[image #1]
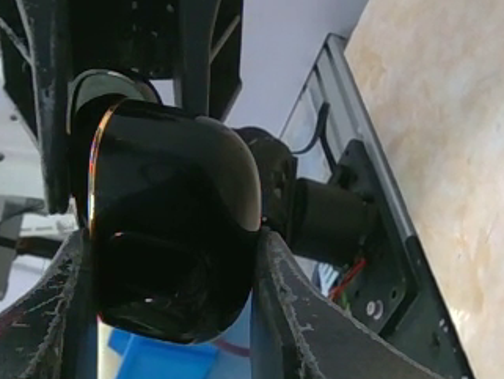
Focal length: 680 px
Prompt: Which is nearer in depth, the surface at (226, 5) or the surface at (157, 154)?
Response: The surface at (157, 154)

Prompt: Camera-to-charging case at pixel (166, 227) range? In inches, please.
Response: 5 inches

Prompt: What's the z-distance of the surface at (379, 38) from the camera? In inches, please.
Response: 26 inches

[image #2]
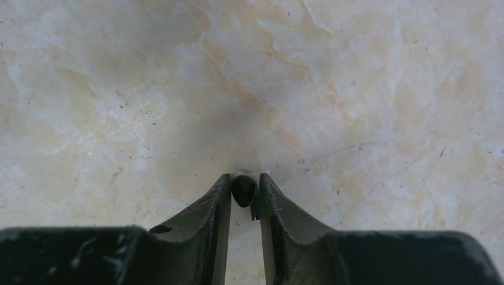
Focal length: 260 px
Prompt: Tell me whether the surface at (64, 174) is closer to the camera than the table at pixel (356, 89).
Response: Yes

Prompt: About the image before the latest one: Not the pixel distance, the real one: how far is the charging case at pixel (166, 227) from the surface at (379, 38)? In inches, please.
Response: 22 inches

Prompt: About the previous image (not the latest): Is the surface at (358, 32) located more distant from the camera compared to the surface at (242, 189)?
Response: Yes

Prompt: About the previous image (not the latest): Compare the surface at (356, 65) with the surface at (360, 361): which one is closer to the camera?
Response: The surface at (360, 361)

